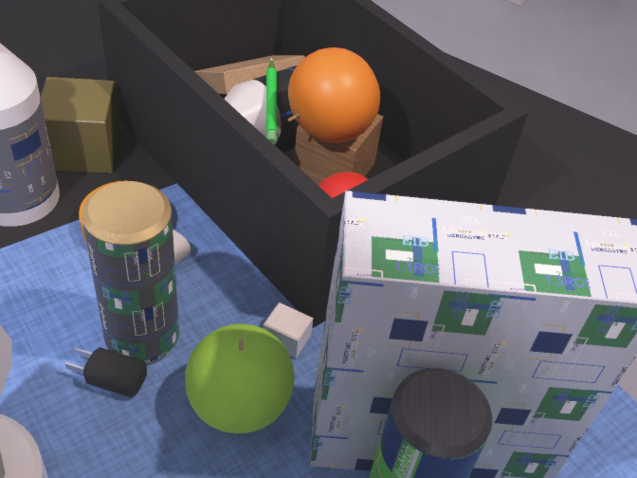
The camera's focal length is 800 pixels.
- Between the can at pixel [134, 268] and the box at pixel [481, 321], what's closest to the camera?
- the box
- Between the surface at [287, 10] and the cube at pixel [81, 123], what's closest to the camera?
- the cube at pixel [81, 123]
- Between the pen at pixel [271, 102] and the surface at [330, 457], what's closest to the camera?
- the surface at [330, 457]
- Between the surface at [277, 52] and the surface at [490, 448], what's closest to the camera?
- the surface at [490, 448]
